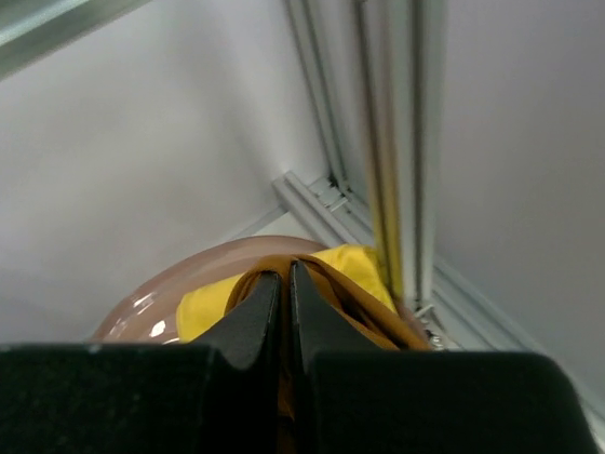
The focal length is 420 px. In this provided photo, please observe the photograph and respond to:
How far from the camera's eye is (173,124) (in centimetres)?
51.1

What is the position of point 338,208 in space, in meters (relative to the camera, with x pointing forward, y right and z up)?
(0.692, 0.059, 0.031)

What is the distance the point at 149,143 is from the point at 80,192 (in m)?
0.101

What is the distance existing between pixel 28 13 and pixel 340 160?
586 mm

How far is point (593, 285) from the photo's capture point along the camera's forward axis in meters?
0.375

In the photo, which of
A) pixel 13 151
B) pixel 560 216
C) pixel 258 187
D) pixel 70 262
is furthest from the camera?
pixel 258 187

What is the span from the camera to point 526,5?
27.3 centimetres

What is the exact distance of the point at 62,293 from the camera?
0.567m

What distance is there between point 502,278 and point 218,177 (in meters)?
0.391

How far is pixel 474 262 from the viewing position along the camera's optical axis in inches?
20.78

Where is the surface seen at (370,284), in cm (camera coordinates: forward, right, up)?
(41.5, 6.6, -5.6)

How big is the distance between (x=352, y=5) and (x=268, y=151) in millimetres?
445

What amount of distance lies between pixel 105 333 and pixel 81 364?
1.792 feet

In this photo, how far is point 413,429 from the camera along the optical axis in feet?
0.103

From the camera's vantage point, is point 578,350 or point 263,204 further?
point 263,204

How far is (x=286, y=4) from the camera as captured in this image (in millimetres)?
494

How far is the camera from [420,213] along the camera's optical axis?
321 millimetres

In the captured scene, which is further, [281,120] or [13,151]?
[281,120]

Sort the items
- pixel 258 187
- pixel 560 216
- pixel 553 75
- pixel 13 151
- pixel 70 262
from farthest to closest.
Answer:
pixel 258 187 > pixel 70 262 > pixel 13 151 > pixel 560 216 > pixel 553 75

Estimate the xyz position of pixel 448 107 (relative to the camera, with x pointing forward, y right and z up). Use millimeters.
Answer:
(397, 137, 112)

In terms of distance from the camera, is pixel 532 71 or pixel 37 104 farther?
pixel 37 104

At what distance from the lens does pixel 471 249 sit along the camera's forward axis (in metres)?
0.513

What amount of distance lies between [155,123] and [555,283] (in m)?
0.467
